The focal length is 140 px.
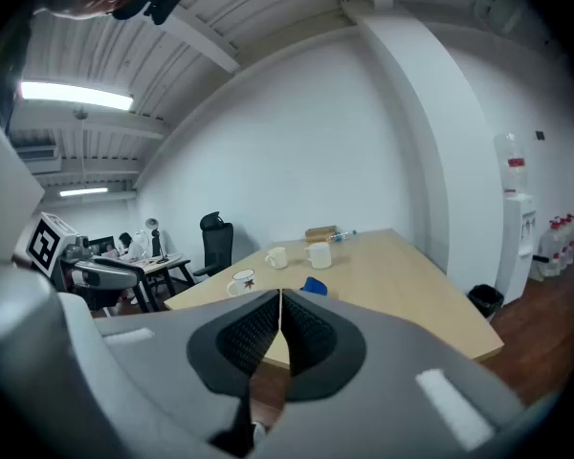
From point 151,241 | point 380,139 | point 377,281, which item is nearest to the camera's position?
point 377,281

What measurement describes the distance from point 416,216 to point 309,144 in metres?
0.96

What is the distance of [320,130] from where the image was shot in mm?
960

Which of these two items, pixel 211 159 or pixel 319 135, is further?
pixel 211 159

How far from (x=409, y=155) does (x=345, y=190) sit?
0.54 m

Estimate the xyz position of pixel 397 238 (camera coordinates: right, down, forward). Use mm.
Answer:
(608, 57, 686)

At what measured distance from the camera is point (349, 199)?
995 millimetres

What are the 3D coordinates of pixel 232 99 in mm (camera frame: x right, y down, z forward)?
(-588, -1404, 1169)

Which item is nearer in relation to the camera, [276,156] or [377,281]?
[377,281]

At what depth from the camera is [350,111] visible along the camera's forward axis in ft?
2.73

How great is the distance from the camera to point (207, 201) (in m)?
1.58

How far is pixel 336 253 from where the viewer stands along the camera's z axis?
72.2cm

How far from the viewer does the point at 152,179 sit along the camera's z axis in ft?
7.04

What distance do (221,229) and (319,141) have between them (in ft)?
3.73

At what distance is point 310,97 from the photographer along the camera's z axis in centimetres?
90.9

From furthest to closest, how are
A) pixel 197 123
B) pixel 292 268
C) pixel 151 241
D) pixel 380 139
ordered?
pixel 151 241 → pixel 197 123 → pixel 380 139 → pixel 292 268

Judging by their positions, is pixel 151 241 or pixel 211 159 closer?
pixel 211 159

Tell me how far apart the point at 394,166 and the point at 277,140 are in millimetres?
942

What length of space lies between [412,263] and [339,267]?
0.28 meters

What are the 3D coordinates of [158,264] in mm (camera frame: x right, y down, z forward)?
(-1291, 371, 1151)

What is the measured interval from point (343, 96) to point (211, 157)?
1459 millimetres

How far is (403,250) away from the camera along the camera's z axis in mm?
537

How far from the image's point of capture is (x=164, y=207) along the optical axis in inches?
82.11
